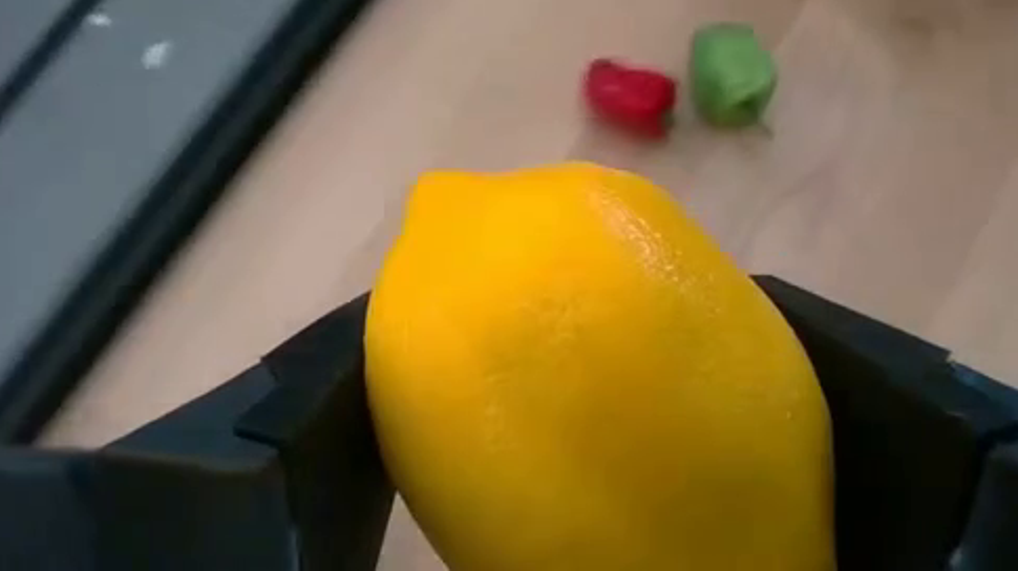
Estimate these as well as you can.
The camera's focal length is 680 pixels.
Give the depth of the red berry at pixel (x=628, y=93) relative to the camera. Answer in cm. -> Estimated at 24.4 cm.
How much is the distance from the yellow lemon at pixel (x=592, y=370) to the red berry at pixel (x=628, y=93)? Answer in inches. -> About 7.4 in.
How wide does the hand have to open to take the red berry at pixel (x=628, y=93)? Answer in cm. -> Approximately 3.4 cm.
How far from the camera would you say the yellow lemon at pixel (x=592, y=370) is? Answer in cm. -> That's 6.7 cm.
